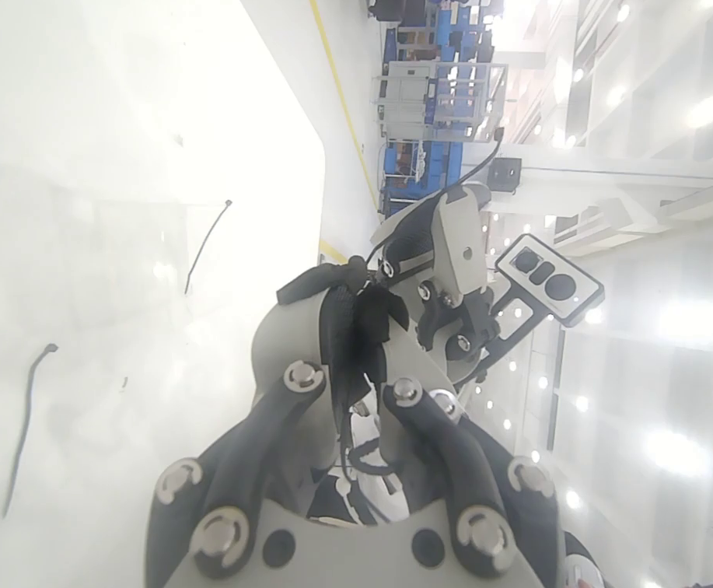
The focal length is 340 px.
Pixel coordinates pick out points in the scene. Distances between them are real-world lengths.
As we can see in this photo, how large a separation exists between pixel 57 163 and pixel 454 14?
6.70 metres

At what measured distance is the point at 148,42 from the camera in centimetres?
27.2

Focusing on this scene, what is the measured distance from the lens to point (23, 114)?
0.19m

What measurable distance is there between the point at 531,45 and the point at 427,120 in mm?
2614

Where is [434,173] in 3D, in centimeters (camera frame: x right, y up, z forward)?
(136.6, 210.1, 606.4)

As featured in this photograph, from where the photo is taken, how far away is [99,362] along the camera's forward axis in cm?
24.7

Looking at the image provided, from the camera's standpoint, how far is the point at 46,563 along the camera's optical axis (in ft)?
0.72

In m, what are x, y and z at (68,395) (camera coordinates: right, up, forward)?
(-0.186, -0.066, 0.226)

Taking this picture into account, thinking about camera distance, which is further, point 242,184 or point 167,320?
point 242,184

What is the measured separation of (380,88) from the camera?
519.5cm

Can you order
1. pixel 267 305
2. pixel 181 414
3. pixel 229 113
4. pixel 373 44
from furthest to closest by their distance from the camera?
1. pixel 373 44
2. pixel 267 305
3. pixel 229 113
4. pixel 181 414

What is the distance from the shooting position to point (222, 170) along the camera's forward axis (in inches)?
15.24

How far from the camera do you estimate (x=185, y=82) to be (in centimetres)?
31.6

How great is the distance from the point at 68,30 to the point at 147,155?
3.22 inches

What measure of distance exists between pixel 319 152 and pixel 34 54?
55.2cm

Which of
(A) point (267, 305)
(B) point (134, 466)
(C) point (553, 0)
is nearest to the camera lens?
(B) point (134, 466)

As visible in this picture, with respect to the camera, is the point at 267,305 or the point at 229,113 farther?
the point at 267,305

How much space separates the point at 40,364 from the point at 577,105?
326.96 inches

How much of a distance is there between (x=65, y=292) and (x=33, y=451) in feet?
0.31

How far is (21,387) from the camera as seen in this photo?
19.8cm

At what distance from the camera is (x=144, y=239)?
0.919 feet

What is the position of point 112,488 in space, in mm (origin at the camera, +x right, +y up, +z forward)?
(-187, -150, 266)

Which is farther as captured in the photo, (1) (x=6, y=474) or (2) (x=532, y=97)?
(2) (x=532, y=97)
